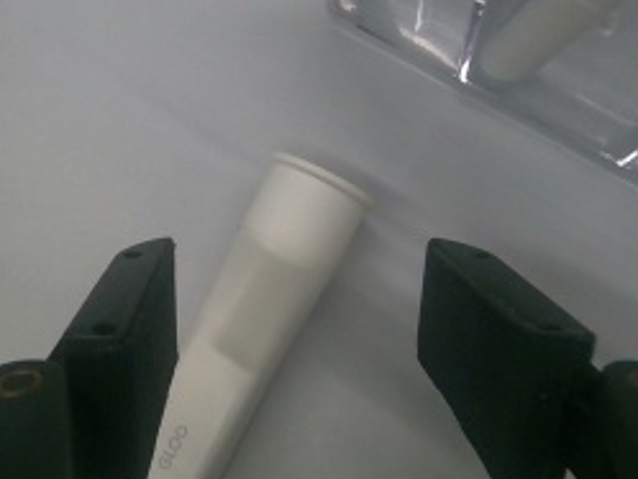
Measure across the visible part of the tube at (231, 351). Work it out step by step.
Real span ≈ 1.9 cm
Edges: (196, 333), (273, 374)
Span in pixels = √((273 - 196)² + (374 - 333)²) = 87 px
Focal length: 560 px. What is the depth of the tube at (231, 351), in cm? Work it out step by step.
Distance = focal length × real span / span in pixels = 560 × 1.9 / 87 = 12.2 cm
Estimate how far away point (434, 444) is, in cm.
12.9
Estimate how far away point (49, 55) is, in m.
0.17
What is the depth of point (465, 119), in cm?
13.9
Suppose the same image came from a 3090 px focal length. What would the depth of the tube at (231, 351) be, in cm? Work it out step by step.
Distance = focal length × real span / span in pixels = 3090 × 1.9 / 87 = 67.5 cm
